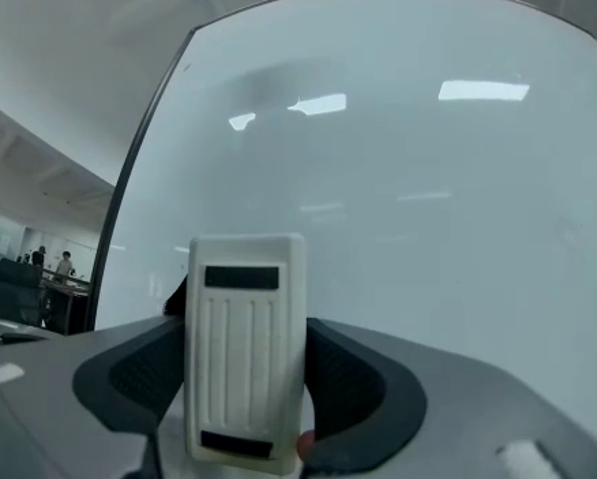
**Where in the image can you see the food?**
I'd need a view that shows the food, and this one doesn't.

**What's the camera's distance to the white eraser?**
Approx. 7.0 cm.

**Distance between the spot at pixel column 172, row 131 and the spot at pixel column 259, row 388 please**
Approx. 28.7 cm.

